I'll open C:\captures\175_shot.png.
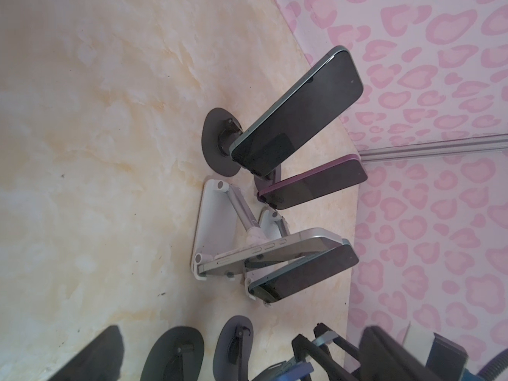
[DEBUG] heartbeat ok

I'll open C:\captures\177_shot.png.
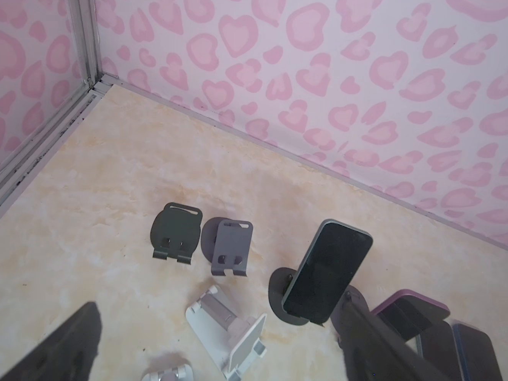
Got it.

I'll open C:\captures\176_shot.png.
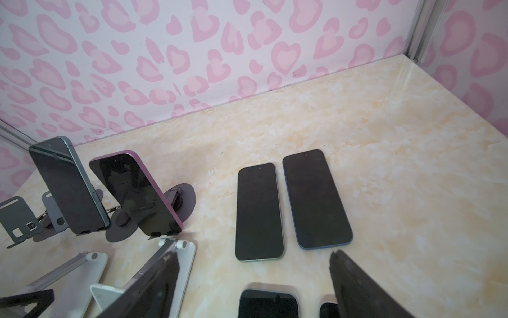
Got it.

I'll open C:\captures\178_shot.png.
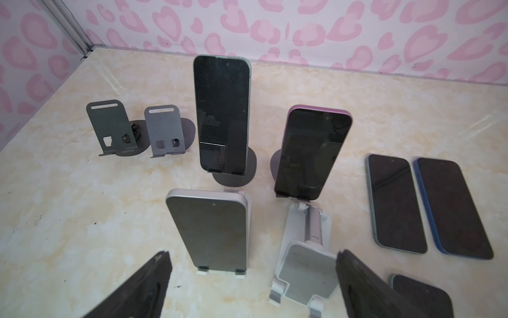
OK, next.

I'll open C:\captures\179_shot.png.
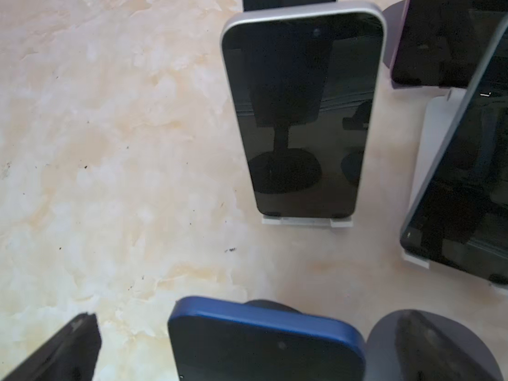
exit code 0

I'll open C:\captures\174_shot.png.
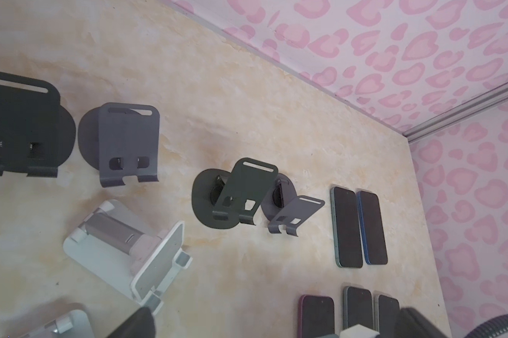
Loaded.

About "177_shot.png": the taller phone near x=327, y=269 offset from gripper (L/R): Right by 6 in.
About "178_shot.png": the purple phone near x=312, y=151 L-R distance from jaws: Right by 3 in.
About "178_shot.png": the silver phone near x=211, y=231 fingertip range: 4 in.
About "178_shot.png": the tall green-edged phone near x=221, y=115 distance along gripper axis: 7 in.
